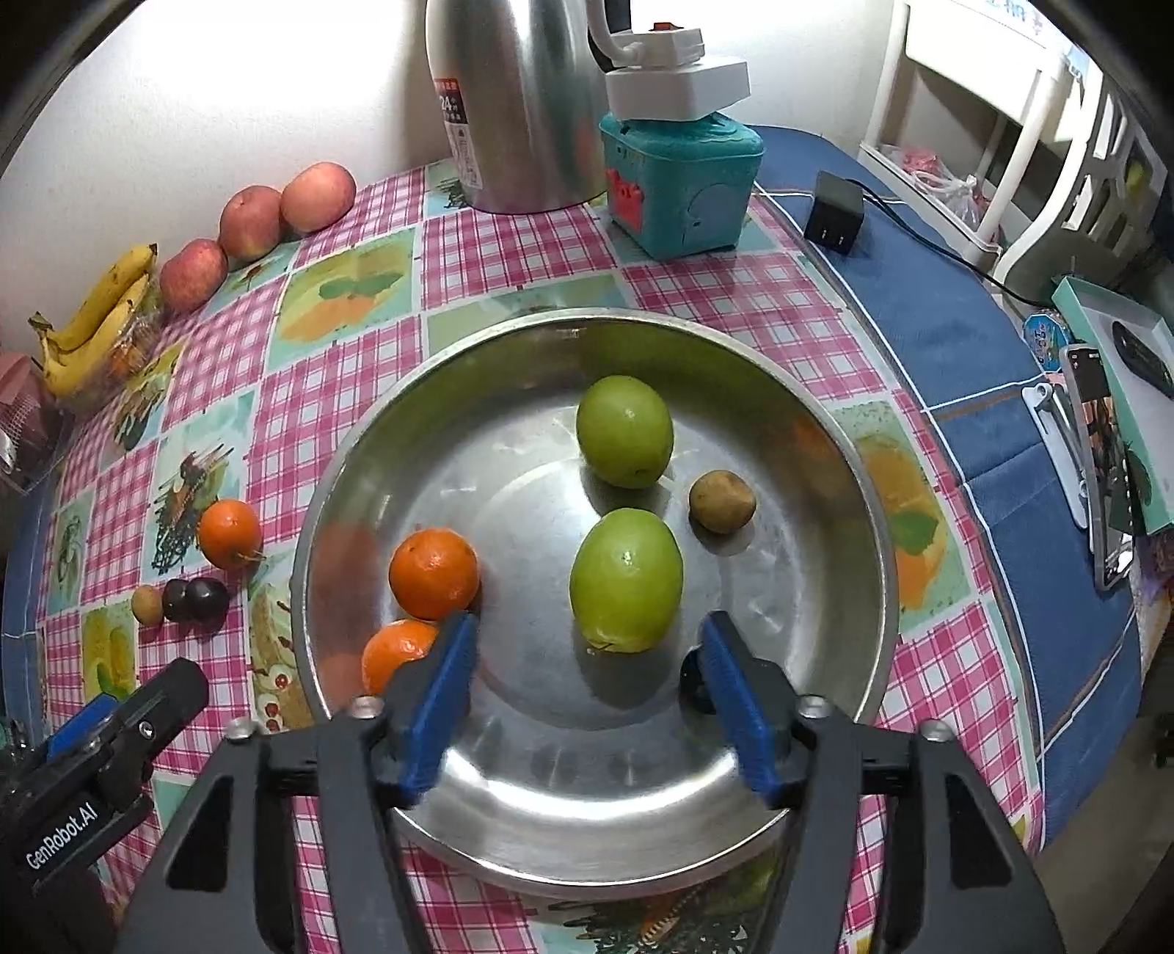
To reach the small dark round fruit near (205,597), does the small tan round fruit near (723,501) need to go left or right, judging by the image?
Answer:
left
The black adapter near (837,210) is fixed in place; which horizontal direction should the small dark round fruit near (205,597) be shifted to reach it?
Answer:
right
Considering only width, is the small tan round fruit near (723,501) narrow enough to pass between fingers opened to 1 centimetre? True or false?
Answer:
false
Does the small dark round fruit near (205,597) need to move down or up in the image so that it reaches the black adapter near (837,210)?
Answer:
up
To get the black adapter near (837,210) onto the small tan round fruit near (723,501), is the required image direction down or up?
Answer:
down
